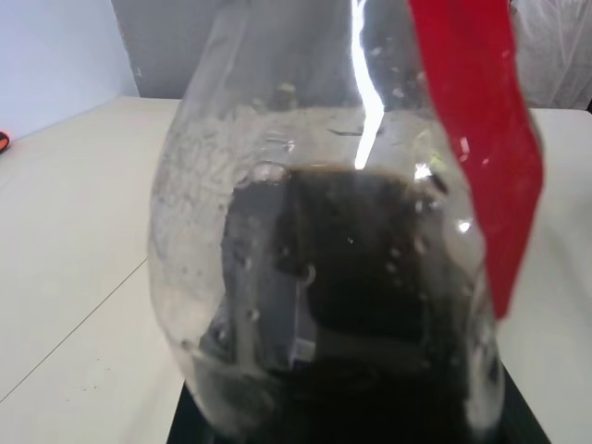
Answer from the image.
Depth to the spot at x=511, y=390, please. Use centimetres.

6.4 cm

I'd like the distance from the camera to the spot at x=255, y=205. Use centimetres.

12.6 cm

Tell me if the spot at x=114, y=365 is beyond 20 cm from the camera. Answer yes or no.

yes

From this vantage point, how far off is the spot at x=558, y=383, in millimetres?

202 mm

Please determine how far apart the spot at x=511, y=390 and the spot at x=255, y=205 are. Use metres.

0.089 m

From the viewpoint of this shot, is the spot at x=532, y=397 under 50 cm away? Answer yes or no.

yes

